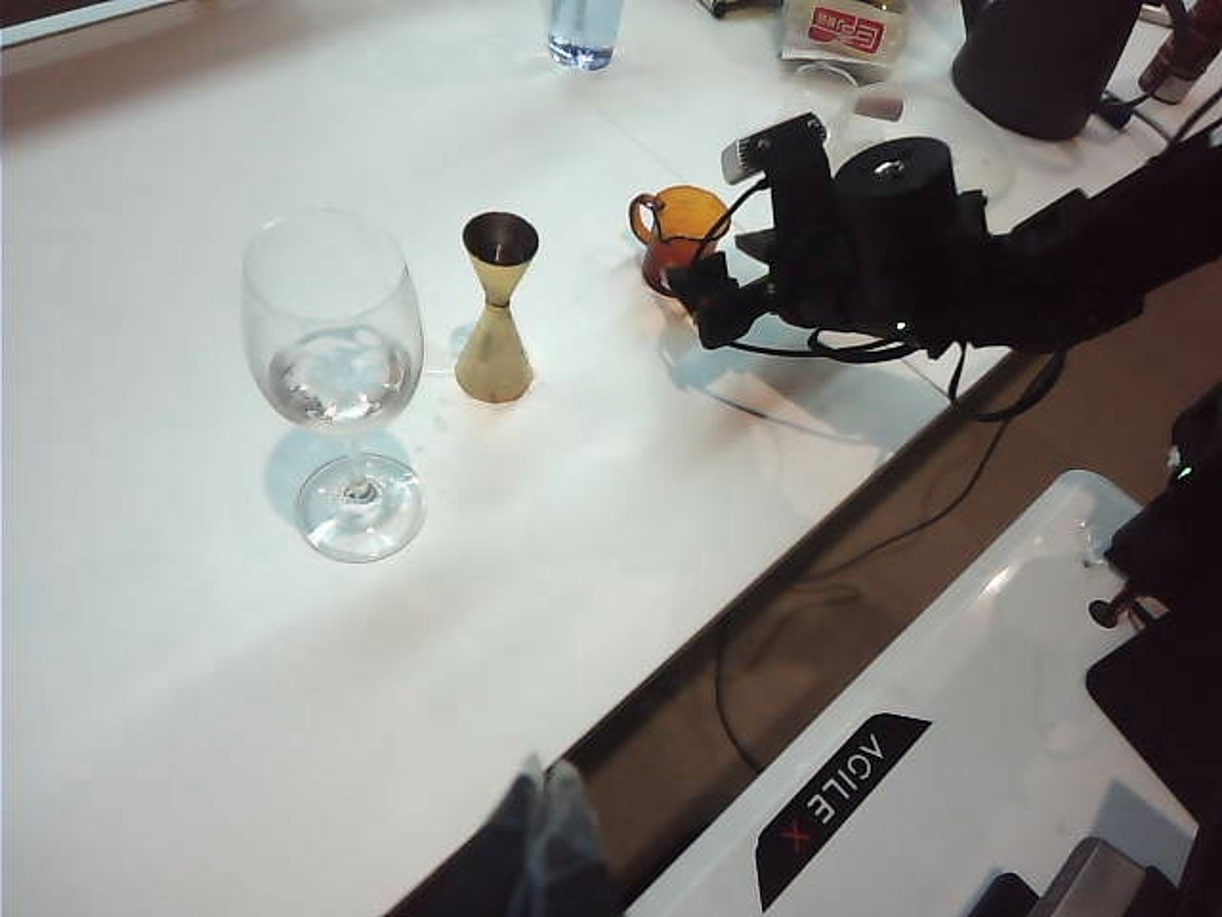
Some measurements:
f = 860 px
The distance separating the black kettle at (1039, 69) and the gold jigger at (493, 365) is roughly 61.2 cm.
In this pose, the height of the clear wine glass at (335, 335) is 20.3 cm.
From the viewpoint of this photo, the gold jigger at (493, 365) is 56.4 cm away.
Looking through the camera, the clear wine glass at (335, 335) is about 35.6 cm away.
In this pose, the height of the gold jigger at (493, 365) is 12.4 cm.
